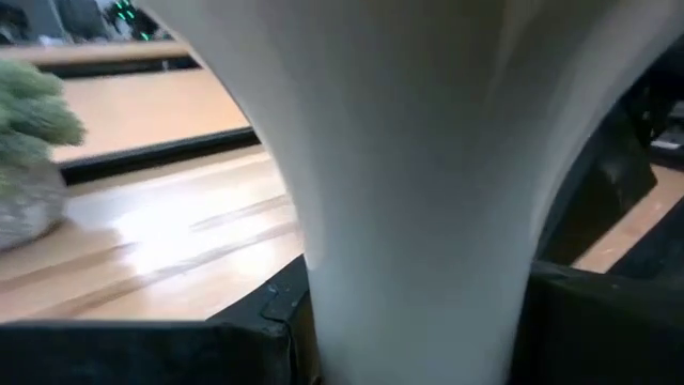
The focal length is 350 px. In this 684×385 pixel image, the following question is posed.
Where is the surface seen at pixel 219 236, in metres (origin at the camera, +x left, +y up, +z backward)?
(0.095, -0.031, -0.262)

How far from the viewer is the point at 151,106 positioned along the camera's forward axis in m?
0.599

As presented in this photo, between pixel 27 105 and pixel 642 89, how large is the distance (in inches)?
13.06

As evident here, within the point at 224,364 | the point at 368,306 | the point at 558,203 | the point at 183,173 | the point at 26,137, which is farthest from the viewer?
the point at 183,173

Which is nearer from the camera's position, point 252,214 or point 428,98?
point 428,98

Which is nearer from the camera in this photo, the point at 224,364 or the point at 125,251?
the point at 224,364

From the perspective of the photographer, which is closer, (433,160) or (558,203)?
(433,160)

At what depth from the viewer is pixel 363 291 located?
6.1cm

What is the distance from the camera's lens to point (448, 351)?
63mm

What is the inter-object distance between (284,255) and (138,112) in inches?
18.32

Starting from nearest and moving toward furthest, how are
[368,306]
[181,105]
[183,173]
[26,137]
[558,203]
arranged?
[368,306]
[558,203]
[26,137]
[183,173]
[181,105]

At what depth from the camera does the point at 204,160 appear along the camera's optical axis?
1.275 ft

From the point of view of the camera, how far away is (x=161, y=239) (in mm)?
259

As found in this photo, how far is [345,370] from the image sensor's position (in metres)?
0.071

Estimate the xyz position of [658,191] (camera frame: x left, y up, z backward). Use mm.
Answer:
(-286, 4, -312)

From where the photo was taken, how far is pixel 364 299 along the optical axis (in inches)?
2.43

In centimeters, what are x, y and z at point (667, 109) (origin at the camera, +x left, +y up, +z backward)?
(-11.8, 3.2, -12.5)

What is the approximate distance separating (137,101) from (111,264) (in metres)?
0.507

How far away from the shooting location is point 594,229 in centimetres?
12.9

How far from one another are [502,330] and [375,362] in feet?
0.081

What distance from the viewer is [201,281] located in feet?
0.717

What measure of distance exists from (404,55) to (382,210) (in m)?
0.023

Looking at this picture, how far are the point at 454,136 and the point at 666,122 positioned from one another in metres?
0.133
